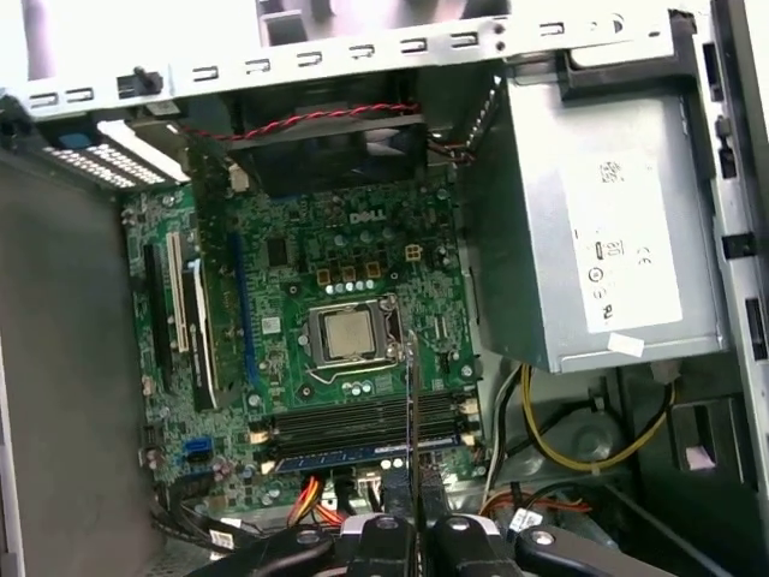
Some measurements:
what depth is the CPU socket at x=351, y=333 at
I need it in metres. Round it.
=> approximately 0.34 m
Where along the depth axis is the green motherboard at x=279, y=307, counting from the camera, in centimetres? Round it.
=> approximately 35 cm
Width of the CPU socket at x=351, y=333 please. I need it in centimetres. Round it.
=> approximately 4 cm
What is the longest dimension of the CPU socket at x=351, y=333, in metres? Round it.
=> approximately 0.07 m
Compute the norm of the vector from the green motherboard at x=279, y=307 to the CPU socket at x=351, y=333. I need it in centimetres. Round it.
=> approximately 6 cm
